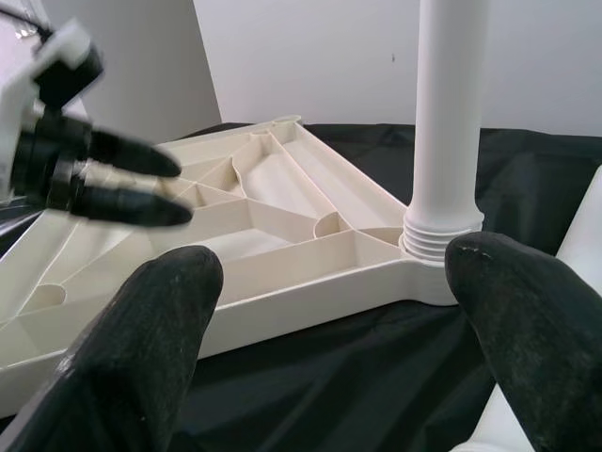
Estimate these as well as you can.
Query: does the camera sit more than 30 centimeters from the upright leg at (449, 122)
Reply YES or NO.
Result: NO
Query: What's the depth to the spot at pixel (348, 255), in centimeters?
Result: Approximately 26.8 centimeters.
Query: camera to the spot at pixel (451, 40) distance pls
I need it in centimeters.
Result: Around 18.7 centimeters.
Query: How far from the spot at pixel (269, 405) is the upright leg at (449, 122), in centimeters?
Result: approx 17.7 centimeters
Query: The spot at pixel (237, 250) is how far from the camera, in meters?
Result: Looks like 0.323 meters.
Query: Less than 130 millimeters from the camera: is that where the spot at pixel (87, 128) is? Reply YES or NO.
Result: NO
